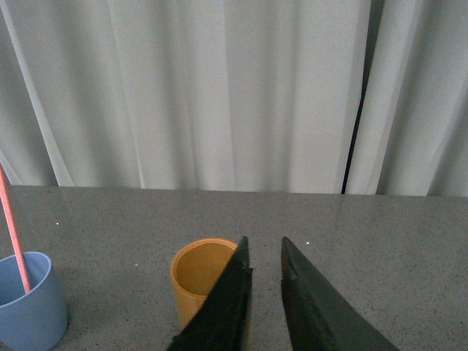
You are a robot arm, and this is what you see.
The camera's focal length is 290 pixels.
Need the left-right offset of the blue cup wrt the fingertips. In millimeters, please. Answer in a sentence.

That's 225 millimeters left.

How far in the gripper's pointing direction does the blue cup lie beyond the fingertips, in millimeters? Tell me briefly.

117 millimeters forward.

